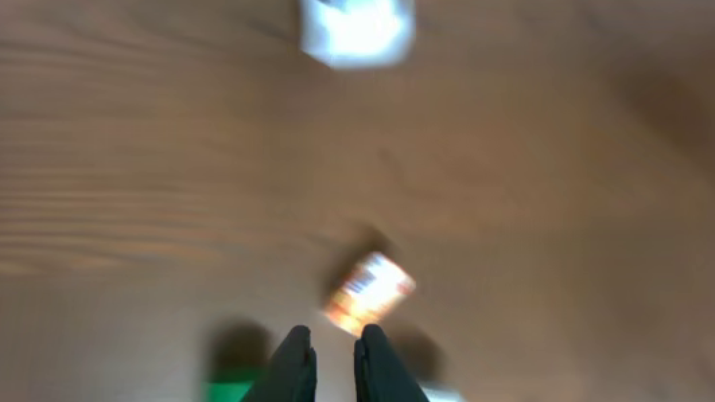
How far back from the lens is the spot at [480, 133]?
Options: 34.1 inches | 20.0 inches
20.0 inches
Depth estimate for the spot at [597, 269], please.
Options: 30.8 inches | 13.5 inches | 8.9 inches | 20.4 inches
20.4 inches
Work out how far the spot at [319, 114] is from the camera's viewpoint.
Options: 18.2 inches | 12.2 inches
18.2 inches
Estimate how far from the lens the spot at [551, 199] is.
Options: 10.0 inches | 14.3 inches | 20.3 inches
20.3 inches
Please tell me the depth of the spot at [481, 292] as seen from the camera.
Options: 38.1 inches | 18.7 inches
18.7 inches
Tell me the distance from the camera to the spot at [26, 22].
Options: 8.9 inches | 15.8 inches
15.8 inches
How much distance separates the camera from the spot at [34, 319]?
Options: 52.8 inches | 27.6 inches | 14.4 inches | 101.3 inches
14.4 inches
